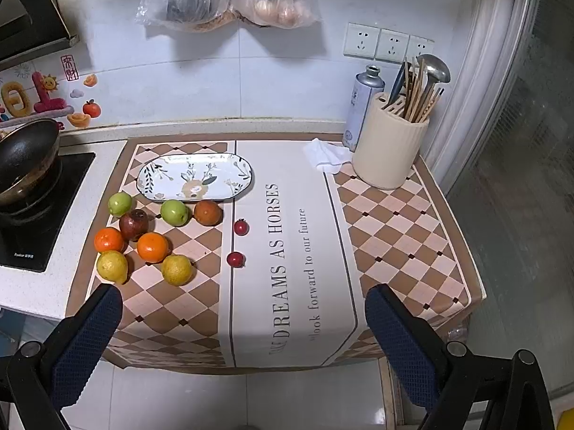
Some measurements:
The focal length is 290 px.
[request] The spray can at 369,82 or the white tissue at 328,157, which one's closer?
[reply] For the white tissue at 328,157 versus the spray can at 369,82, closer to the camera is the spray can.
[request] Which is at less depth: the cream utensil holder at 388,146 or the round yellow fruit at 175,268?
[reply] Between the cream utensil holder at 388,146 and the round yellow fruit at 175,268, the one more in the foreground is the round yellow fruit.
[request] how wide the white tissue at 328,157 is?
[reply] From the image, the width of the white tissue at 328,157 is estimated at 4.4 inches.
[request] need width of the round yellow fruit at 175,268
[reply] The breadth of the round yellow fruit at 175,268 is about 2.2 inches.
